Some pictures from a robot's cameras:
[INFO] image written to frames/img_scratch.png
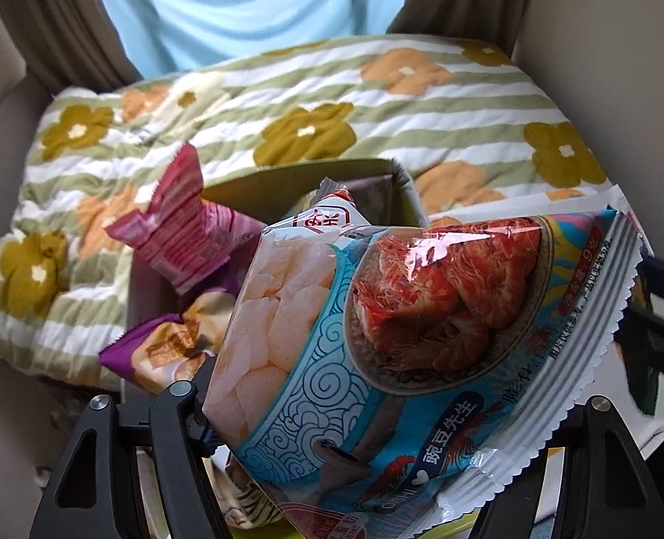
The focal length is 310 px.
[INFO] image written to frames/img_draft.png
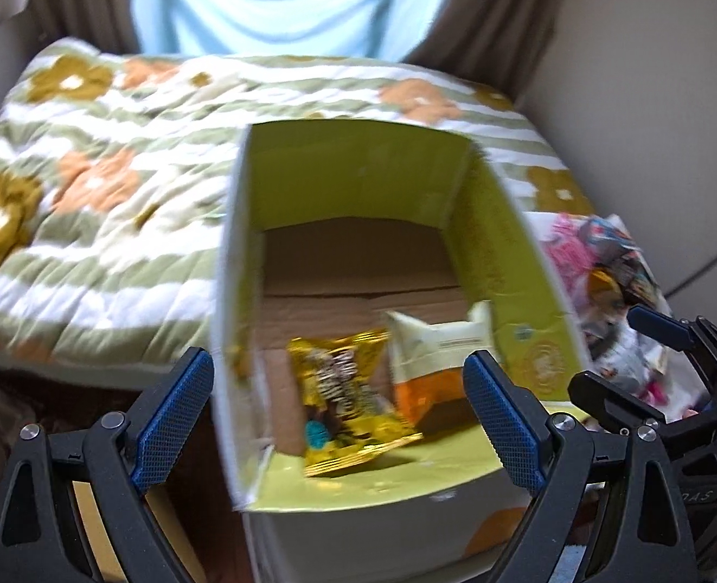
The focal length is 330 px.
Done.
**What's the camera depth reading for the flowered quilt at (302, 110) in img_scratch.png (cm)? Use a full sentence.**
The estimated depth of the flowered quilt at (302, 110) in img_scratch.png from the camera is 86.6 cm.

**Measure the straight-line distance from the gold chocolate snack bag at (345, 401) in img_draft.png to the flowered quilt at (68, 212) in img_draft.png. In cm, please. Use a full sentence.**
The actual distance between the gold chocolate snack bag at (345, 401) in img_draft.png and the flowered quilt at (68, 212) in img_draft.png is close to 77.8 cm.

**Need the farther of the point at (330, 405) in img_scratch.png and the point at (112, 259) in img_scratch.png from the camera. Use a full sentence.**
Ranking the point at (330, 405) in img_scratch.png and the point at (112, 259) in img_scratch.png by depth, the farther comes out as the point at (112, 259) in img_scratch.png.

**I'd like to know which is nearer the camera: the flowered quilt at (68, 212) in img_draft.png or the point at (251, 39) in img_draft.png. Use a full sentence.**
Between the point at (251, 39) in img_draft.png and the flowered quilt at (68, 212) in img_draft.png, the nearer to the camera turns out to be the flowered quilt at (68, 212) in img_draft.png.

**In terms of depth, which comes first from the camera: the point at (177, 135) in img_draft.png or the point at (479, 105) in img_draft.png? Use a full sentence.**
Comparing how far the point at (177, 135) in img_draft.png and the point at (479, 105) in img_draft.png are from the camera, the nearer is the point at (177, 135) in img_draft.png.

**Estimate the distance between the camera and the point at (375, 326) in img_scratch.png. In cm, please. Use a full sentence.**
The photo places the point at (375, 326) in img_scratch.png at a depth of 6.3 cm.

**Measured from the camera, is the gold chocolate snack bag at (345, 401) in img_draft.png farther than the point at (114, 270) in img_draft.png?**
No

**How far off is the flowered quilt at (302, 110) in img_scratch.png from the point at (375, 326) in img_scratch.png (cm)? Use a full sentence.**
distance from the point at (375, 326) in img_scratch.png to the flowered quilt at (302, 110) in img_scratch.png is roughly 95.8 cm

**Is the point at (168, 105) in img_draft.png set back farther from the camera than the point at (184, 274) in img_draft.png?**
Yes

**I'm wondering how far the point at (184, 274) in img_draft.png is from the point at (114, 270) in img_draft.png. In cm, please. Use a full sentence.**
A string stretched from the point at (114, 270) in img_draft.png to the point at (184, 274) in img_draft.png would measure 16.2 cm.

